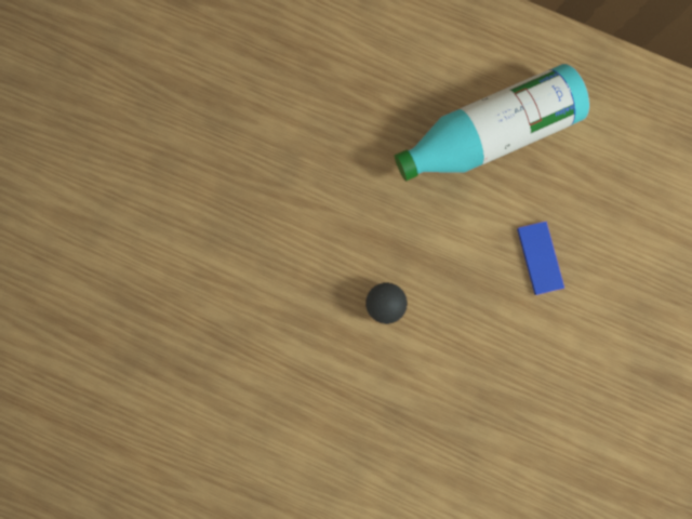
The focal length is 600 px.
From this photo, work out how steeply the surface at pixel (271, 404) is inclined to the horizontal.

Approximately 0 degrees.

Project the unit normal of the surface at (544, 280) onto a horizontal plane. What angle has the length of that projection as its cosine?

Approximately 90 degrees.

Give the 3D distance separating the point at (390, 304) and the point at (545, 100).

Approximately 25.1 centimetres.

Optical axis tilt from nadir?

Approximately 5 degrees.

